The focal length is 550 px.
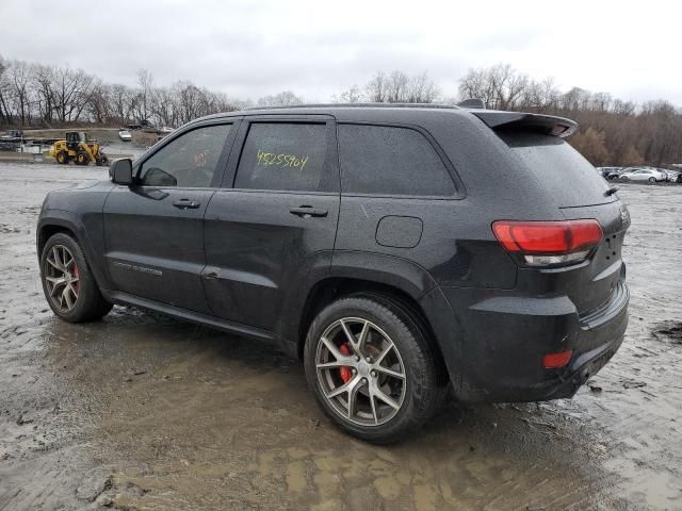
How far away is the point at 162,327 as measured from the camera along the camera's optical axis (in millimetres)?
4809

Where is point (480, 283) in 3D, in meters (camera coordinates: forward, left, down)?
(2.62, -0.67, 0.14)

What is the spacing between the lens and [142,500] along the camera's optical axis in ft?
8.25

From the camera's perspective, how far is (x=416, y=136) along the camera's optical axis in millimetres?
2961

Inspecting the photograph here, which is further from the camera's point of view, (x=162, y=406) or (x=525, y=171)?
(x=162, y=406)

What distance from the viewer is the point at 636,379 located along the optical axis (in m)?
4.02

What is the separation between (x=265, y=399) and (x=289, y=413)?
24 cm

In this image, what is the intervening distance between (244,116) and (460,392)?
7.64ft

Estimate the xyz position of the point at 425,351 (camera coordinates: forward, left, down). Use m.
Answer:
(2.81, -0.44, 0.50)

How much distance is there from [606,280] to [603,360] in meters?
0.43

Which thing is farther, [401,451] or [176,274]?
[176,274]

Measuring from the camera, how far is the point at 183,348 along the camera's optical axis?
433cm

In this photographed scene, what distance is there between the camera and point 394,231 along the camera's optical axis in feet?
9.36

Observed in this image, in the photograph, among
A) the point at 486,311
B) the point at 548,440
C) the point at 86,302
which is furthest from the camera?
the point at 86,302

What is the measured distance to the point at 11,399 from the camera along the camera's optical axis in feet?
11.3

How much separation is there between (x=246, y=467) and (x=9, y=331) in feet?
9.79

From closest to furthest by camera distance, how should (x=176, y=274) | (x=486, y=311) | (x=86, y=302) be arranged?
1. (x=486, y=311)
2. (x=176, y=274)
3. (x=86, y=302)

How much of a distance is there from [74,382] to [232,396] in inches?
43.7

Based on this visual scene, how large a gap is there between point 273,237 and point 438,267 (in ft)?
3.59

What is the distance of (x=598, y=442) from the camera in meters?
3.17

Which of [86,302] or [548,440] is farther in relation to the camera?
[86,302]

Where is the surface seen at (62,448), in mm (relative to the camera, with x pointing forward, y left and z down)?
(2924, 1491, 1035)

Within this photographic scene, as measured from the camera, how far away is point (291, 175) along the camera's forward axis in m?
3.40
